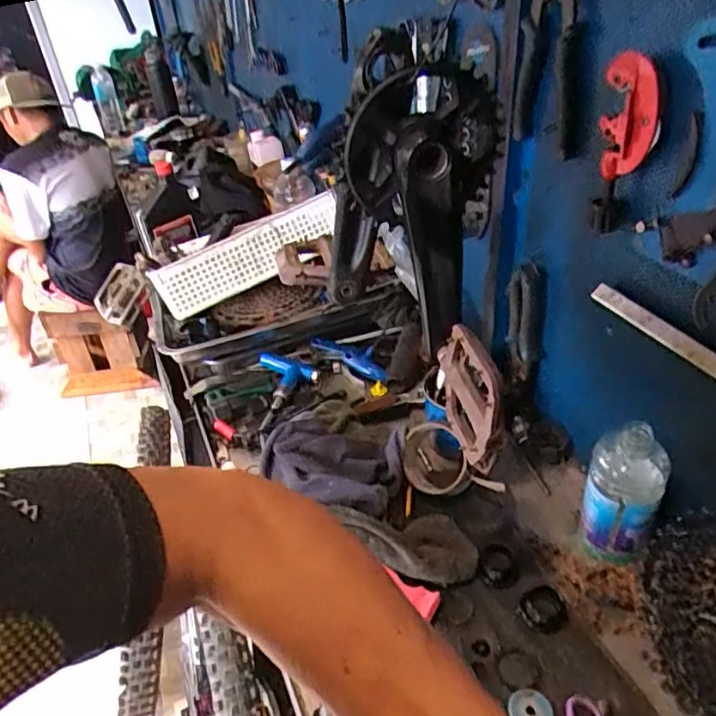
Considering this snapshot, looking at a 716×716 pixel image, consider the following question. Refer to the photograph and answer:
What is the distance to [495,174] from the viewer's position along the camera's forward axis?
0.711 m

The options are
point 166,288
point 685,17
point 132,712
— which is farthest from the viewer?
point 132,712

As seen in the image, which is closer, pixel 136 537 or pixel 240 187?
pixel 136 537

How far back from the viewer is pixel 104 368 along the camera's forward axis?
237.1 centimetres

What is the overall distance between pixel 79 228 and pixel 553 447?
1732 millimetres

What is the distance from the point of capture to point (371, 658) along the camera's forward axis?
29.5cm

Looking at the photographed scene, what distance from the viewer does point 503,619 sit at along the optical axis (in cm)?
60.7

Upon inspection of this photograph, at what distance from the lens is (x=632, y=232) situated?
53.9 centimetres

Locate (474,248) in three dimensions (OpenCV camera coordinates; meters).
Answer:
(0.161, -0.151, 0.823)

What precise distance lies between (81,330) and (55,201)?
513 mm

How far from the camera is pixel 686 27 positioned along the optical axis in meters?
0.449

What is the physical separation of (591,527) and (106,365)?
7.064ft

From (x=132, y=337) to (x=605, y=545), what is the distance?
1.959m

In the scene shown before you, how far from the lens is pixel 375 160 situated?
440mm

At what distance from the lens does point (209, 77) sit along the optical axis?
6.389ft

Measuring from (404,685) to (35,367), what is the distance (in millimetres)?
2576

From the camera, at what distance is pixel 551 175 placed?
647mm

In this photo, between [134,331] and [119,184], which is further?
[134,331]

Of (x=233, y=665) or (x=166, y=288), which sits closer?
(x=233, y=665)

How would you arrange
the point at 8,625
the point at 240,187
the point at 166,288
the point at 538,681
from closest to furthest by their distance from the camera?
the point at 8,625 < the point at 538,681 < the point at 166,288 < the point at 240,187

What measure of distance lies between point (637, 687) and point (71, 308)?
6.779 feet

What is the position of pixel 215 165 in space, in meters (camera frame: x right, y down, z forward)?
(-0.375, -0.508, 1.570)

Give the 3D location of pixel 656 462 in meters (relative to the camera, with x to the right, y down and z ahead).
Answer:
(0.290, 0.102, 0.580)
